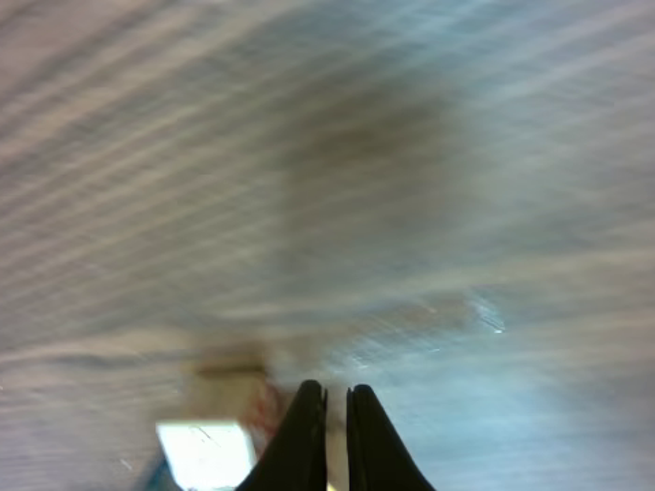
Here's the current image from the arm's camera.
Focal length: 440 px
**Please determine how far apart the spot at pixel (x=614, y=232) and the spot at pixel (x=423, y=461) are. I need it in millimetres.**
Roughly 114 mm.

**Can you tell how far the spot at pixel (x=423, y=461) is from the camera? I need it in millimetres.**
Roughly 179 mm.

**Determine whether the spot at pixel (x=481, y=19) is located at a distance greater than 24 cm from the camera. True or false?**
False.

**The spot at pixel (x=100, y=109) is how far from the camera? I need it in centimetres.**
Roughly 15.5 cm.

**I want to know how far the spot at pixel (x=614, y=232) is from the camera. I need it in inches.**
Roughly 5.5 in.

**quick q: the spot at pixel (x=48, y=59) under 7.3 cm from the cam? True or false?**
False.

